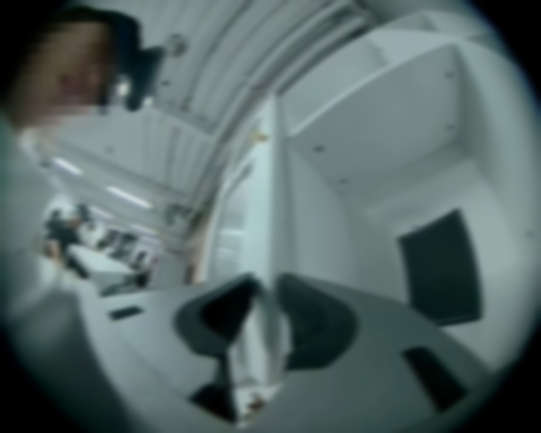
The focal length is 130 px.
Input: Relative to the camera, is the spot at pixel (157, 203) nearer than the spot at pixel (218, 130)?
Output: No
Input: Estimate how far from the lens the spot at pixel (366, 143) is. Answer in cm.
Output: 20.0 cm
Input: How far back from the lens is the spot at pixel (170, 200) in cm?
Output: 246.0 cm
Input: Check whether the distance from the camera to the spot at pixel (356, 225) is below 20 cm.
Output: No
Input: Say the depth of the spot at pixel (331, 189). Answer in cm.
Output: 31.0 cm
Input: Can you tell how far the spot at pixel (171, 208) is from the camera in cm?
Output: 288.8 cm
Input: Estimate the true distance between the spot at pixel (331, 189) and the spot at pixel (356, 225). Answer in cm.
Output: 11.7 cm
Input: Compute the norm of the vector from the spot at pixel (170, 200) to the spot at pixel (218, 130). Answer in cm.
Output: 231.9 cm
